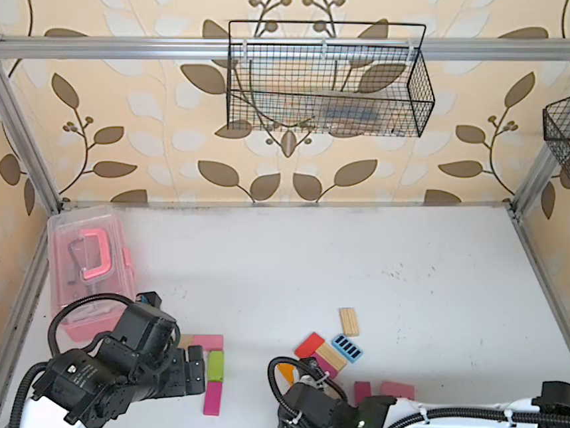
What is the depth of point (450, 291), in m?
1.069
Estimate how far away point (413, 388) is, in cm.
91.7
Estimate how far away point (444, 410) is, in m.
0.555
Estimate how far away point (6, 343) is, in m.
1.043
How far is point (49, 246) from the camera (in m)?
1.005
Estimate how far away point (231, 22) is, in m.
0.879
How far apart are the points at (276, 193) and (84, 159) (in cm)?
47.4
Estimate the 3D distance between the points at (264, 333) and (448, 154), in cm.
60.0
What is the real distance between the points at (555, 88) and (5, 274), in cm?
120.6
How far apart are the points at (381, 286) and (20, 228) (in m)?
0.806
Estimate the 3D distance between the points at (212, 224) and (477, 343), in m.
0.655
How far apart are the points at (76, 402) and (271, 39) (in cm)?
73.5
